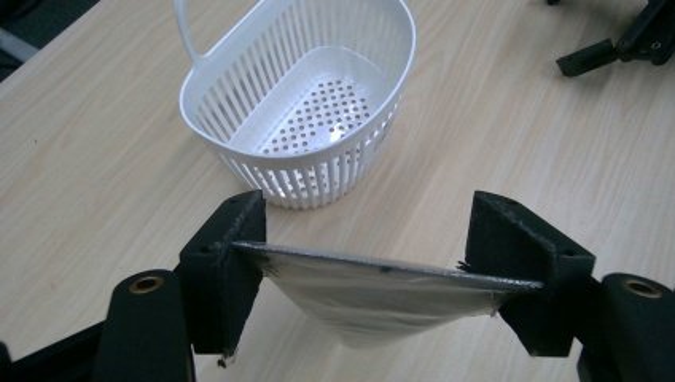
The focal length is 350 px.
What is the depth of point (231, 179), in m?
0.293
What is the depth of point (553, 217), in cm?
27.0
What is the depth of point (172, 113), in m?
0.321
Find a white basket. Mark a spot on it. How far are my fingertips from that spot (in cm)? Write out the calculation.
Where the fingertips would meet: at (367, 214), depth ≈ 11.4 cm
White basket: at (292, 89), depth ≈ 30.9 cm
Ahead = object depth − fingertip depth = 30.9 − 11.4 = 19.5 cm
Right of the fingertips ≈ -5.0 cm
Down from the fingertips ≈ -9.8 cm
Straight-line distance = √(ahead² + right² + down²) = √(19.5² + (-5.0)² + (-9.8)²) = 22.4 cm
